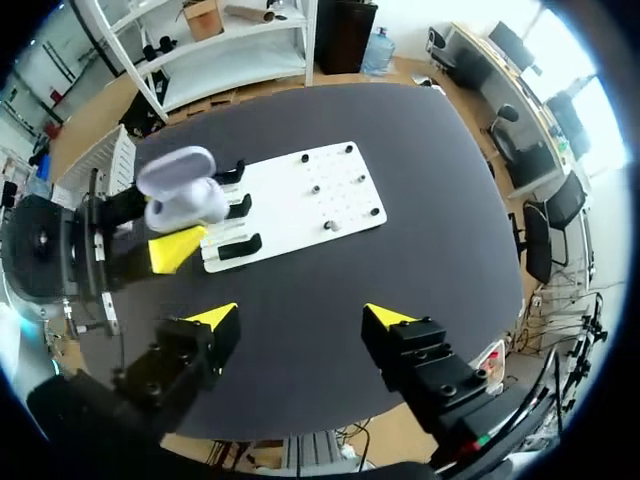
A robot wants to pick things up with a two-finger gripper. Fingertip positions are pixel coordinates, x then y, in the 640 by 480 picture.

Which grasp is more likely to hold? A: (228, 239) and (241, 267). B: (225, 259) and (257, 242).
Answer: A

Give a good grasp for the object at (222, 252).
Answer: [[240, 237], [247, 264]]

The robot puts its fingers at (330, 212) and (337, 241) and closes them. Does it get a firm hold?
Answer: Yes

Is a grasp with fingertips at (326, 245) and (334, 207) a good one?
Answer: Yes

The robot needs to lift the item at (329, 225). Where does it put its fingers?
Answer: [[331, 216], [332, 239]]

